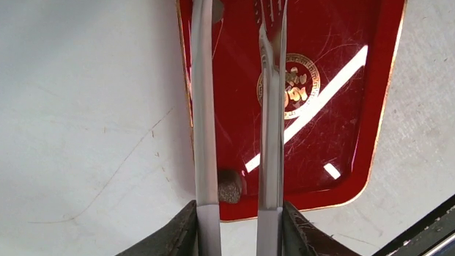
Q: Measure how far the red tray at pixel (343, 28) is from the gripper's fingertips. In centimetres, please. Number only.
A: 18.4
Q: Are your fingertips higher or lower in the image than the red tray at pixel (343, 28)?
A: lower
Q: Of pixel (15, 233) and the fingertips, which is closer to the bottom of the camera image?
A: pixel (15, 233)
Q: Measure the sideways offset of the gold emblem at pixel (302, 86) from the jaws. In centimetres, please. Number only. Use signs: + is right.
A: 5.1
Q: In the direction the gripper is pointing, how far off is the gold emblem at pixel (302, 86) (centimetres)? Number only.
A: 14.3
